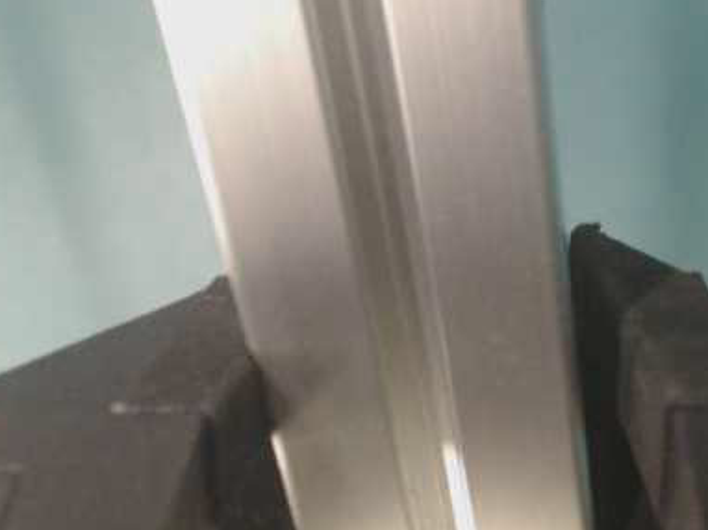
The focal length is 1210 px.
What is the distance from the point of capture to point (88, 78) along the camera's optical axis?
15.47 inches

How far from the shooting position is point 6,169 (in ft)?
1.348

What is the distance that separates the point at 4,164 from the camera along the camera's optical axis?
410 millimetres

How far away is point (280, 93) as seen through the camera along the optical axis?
0.104m

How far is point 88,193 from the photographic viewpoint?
0.413 metres

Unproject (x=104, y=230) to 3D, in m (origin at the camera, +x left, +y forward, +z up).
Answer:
(0.086, 0.419, 0.012)

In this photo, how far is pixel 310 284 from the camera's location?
0.111 meters

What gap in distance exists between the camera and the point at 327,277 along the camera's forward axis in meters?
0.111

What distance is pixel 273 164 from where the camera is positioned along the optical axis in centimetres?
10.7

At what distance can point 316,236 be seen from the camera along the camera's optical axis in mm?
109
